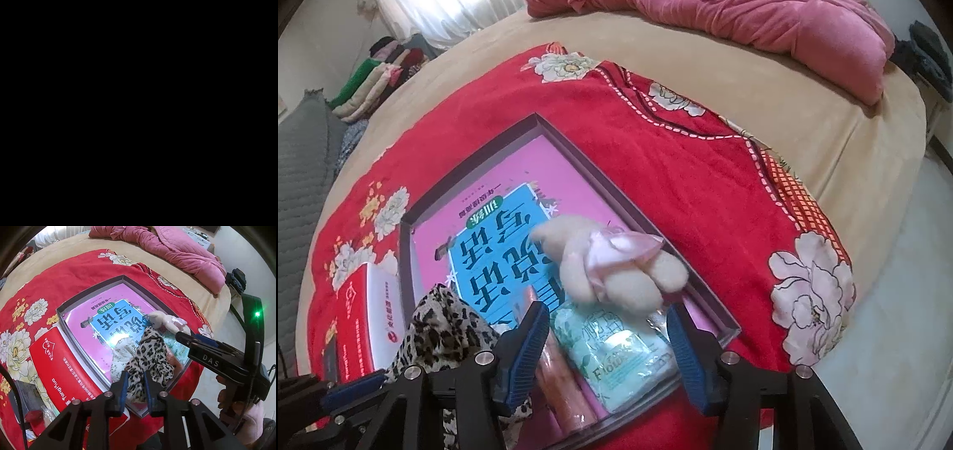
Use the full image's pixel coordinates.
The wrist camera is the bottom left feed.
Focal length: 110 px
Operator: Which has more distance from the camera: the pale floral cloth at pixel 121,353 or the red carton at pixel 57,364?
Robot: The pale floral cloth.
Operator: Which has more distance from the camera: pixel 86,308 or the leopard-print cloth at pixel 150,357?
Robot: Pixel 86,308.
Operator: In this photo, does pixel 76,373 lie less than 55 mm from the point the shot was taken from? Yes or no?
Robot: No.
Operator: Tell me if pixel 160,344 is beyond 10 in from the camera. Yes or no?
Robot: No.
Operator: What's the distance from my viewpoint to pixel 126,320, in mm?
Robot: 244 mm.
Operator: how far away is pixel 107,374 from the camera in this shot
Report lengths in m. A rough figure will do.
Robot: 0.20 m.
